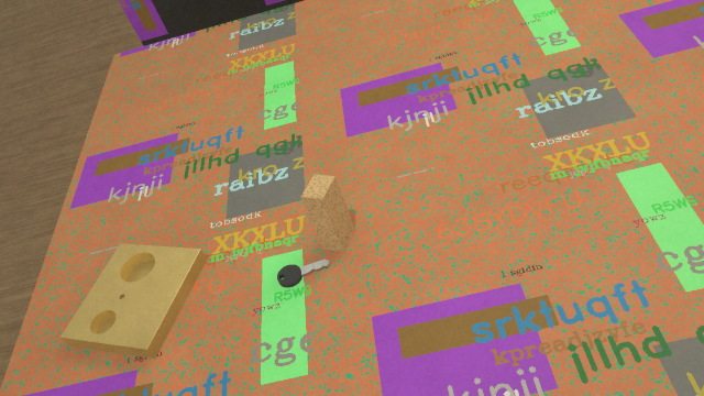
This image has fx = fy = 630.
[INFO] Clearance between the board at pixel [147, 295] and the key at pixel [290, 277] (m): 0.07
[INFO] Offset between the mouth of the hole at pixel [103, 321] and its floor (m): 0.01
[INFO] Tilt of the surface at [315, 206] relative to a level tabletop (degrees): 90
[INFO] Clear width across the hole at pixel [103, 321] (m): 0.02
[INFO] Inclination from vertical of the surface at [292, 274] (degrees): 89
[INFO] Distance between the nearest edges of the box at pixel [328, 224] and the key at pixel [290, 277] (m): 0.01
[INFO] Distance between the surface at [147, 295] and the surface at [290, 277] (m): 0.11
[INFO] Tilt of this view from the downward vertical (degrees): 46
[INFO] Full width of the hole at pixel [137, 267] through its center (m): 0.03
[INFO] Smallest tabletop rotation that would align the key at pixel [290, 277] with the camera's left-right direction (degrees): 21
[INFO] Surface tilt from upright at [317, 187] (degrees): 90
